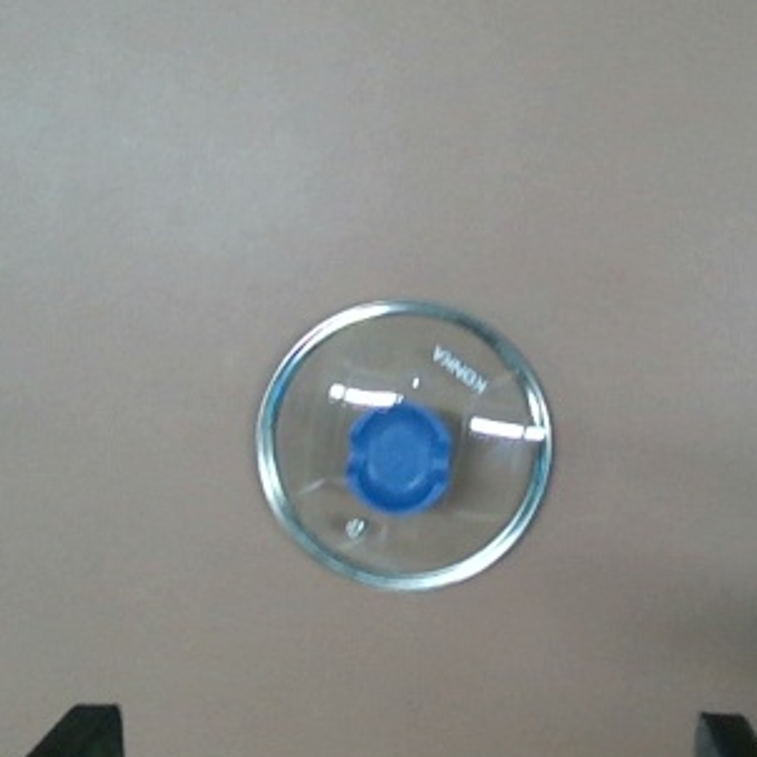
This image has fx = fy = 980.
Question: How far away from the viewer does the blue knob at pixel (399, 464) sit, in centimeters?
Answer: Relative to the camera, the blue knob at pixel (399, 464) sits at a depth of 53.2 centimeters.

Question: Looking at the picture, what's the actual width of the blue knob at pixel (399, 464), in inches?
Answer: A gripper closing on the blue knob at pixel (399, 464) needs an opening of about 2.2 inches.

